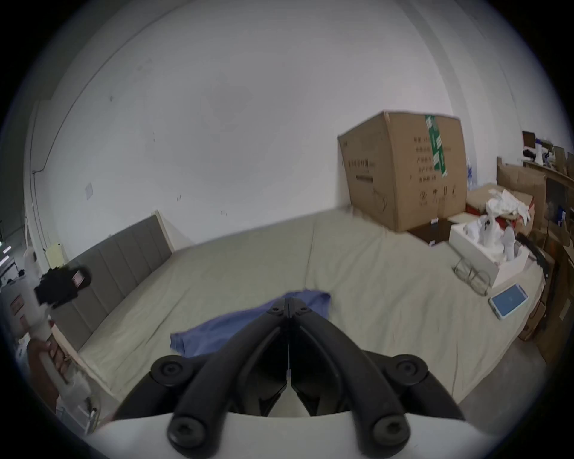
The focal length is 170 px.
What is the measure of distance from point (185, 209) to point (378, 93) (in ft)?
5.696

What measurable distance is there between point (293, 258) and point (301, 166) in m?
0.695

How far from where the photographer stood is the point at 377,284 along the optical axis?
0.413m

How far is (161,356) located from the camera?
0.979ft

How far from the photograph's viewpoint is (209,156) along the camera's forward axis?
1.051m

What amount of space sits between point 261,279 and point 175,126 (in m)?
1.274

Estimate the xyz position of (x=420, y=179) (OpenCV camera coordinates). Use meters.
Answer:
(0.554, -0.208, 0.542)

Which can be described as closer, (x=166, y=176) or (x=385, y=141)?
(x=385, y=141)

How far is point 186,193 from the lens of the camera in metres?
1.132

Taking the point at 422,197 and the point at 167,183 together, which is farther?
the point at 167,183

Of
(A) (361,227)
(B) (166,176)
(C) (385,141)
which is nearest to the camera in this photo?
(C) (385,141)

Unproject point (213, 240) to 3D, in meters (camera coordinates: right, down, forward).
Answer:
(-0.561, 0.078, 1.221)

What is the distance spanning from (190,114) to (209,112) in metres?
0.159

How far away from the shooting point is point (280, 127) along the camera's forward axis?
1.002 m

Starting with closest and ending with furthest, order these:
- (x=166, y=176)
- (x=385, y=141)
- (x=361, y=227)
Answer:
1. (x=385, y=141)
2. (x=361, y=227)
3. (x=166, y=176)

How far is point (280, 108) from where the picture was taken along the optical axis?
0.952 m

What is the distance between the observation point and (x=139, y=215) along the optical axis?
3.842 feet

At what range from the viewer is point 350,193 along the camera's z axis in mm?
1150

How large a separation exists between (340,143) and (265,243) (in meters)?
0.832

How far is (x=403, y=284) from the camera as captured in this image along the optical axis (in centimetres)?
37.6

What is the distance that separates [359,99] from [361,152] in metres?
0.562

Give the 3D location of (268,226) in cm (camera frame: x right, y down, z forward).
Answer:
(-12.9, -2.4, 116.8)

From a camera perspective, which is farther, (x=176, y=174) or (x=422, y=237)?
(x=176, y=174)
